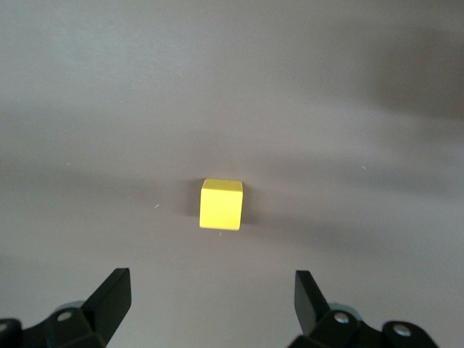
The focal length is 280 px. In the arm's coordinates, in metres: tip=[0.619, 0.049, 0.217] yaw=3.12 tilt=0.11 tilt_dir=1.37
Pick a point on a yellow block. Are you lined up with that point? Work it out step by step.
Yellow block: pixel (221, 199)
Spot straight below the gripper: (226, 192)
Error right in the image: about -0.006 m
Error up in the image: about -0.009 m
Image right, in the arm's axes = (cos(yaw), sin(yaw)) = (cos(3.12), sin(3.12)) = (-1.000, 0.022)
Image up, in the arm's axes = (-sin(yaw), cos(yaw)) = (-0.022, -1.000)
Move = error right * image right + error up * image up = -0.006 * (-1.000, 0.022) + (-0.009) * (-0.022, -1.000) = (0.006, 0.009) m
Goal = tip + move = (0.619, 0.049) + (0.006, 0.009) = (0.625, 0.058) m
Distance to move = sqrt(0.006^2 + 0.009^2) = 0.011 m
Lined up (within 0.02 m)? 0.011 < 0.02, so yes
